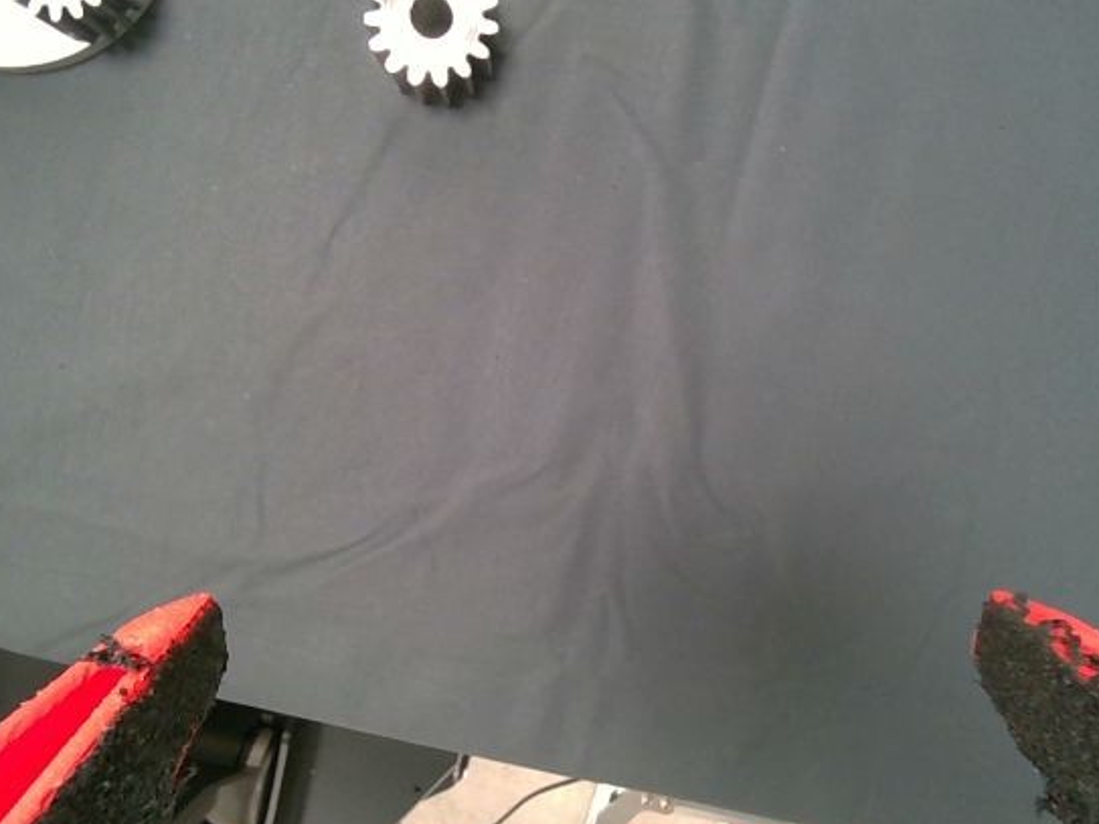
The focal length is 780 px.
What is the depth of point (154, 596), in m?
0.36
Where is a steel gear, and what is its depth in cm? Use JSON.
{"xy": [432, 21], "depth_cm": 30.4}
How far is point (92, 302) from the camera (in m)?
0.34
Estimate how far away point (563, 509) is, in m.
0.36
